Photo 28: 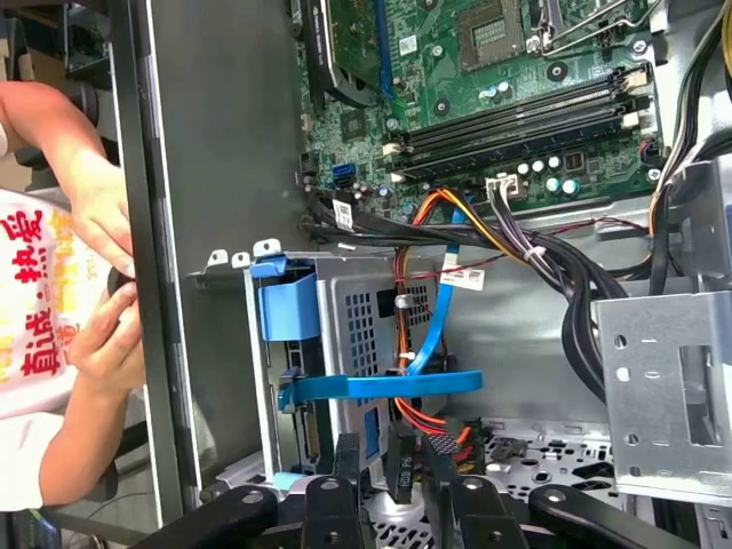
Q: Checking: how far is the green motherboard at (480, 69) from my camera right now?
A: Approximately 29.7 centimeters
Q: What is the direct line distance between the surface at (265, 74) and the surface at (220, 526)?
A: Approximately 32.2 centimeters
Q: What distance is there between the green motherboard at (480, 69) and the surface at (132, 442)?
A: Approximately 89.1 centimeters
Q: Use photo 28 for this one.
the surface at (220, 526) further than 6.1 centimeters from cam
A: Yes
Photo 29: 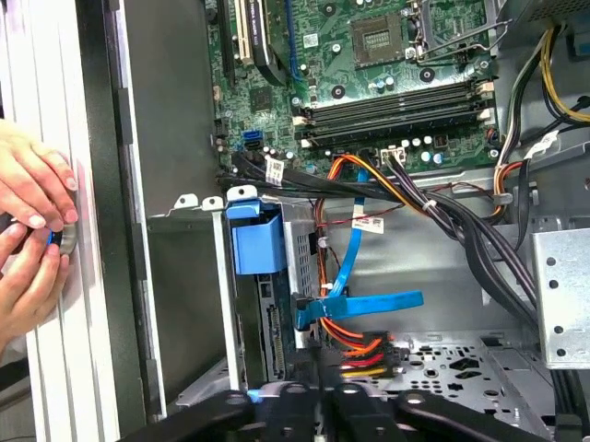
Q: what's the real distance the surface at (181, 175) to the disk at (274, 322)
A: Approximately 13.6 centimeters
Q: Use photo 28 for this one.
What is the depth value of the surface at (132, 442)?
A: Approximately 86.3 centimeters
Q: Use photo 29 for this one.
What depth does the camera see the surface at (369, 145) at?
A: Approximately 31.0 centimeters
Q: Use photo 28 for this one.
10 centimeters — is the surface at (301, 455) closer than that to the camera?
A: No
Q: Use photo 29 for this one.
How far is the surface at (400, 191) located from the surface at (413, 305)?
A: Approximately 10.1 centimeters
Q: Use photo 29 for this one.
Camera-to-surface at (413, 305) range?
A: Approximately 18.0 centimeters
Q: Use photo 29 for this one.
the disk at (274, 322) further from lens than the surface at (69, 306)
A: No
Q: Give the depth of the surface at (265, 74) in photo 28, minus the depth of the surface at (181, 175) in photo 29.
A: 6.8 centimeters
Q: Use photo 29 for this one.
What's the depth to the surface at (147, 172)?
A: Approximately 22.1 centimeters
